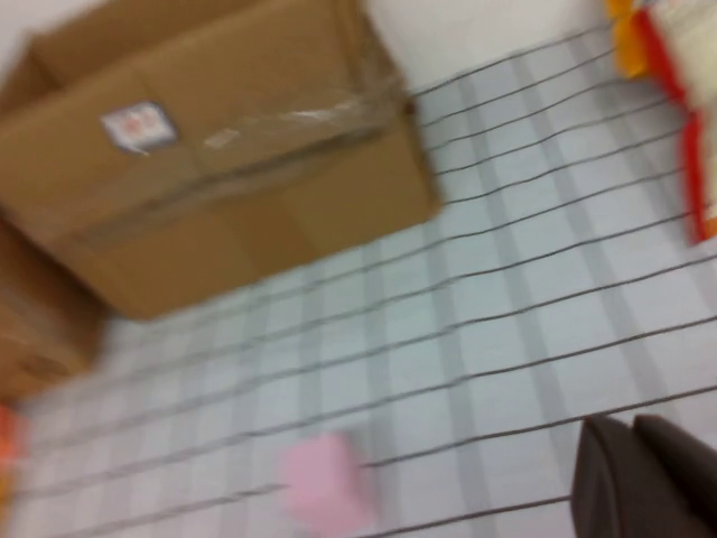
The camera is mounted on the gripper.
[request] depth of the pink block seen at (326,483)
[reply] 34.3 cm
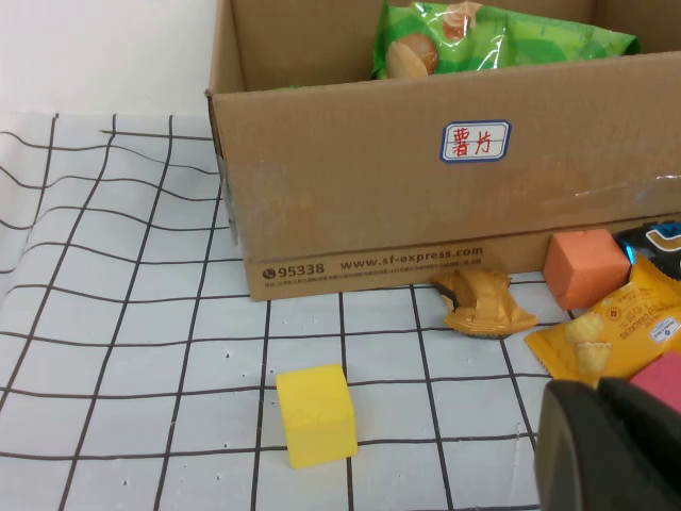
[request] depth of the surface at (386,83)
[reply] 33.9 cm
